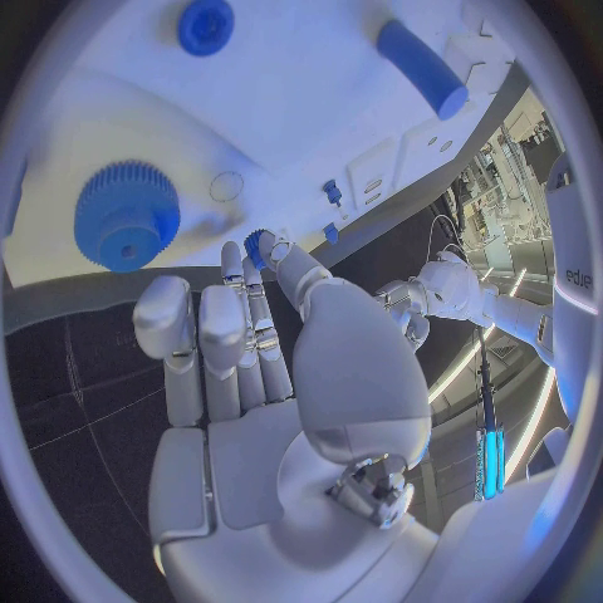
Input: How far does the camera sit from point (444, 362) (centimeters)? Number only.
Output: 101.6
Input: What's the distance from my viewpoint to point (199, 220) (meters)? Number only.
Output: 0.110
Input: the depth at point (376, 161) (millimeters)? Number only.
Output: 133
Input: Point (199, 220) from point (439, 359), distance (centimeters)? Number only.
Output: 155.9
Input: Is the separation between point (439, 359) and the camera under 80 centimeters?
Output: No
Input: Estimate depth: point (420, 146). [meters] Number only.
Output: 0.126
